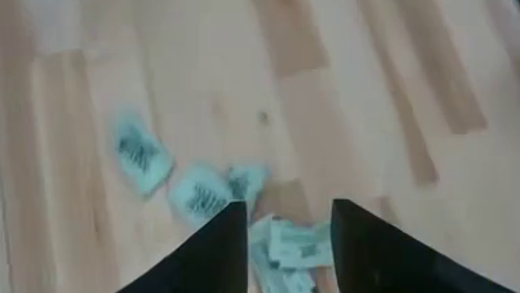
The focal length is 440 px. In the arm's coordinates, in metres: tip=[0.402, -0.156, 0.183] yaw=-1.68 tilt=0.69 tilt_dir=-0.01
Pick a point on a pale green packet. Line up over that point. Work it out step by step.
Pale green packet: at (146, 162)
Going straight down, the gripper lands at: (294, 267)
Gap right in the picture: about -0.103 m
Gap up in the picture: about 0.073 m
Picture right, in the arm's axes = (cos(yaw), sin(yaw)) = (cos(-1.68), sin(-1.68)) = (-0.109, -0.994)
Picture up, in the arm's axes = (-sin(yaw), cos(yaw)) = (0.994, -0.109)
Move = gap right * picture right + gap up * picture up = -0.103 * (-0.109, -0.994) + 0.073 * (0.994, -0.109) = (0.084, 0.094) m
Goal = tip + move = (0.402, -0.156) + (0.084, 0.094) = (0.486, -0.062) m
Distance to move = sqrt(0.084^2 + 0.094^2) = 0.126 m
Already lined up (within 0.02 m)? 0.126 >= 0.02, so no
